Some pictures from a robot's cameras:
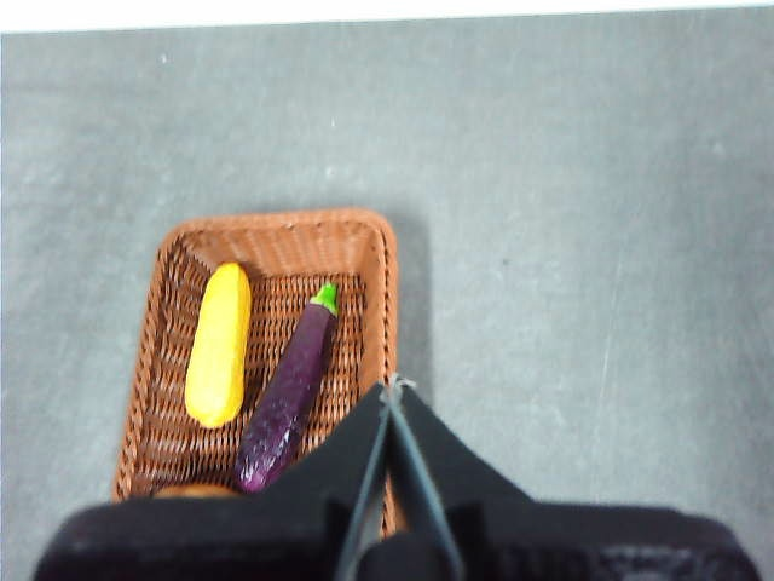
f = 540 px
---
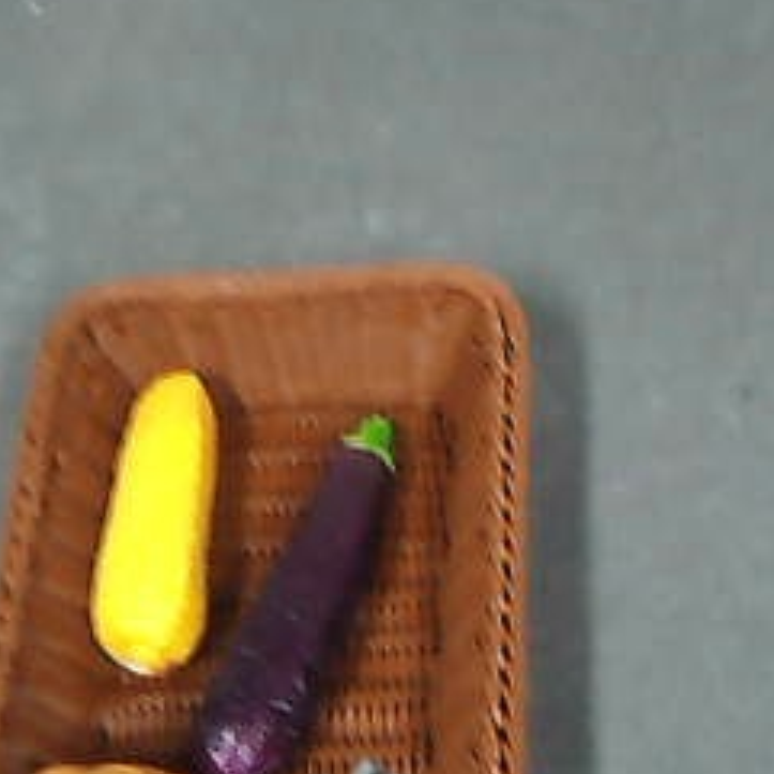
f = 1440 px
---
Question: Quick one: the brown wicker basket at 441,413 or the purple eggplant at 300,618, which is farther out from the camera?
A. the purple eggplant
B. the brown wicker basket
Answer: B

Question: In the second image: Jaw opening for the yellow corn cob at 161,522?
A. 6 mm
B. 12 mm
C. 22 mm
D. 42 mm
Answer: D

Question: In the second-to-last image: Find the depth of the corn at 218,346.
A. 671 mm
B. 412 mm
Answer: B

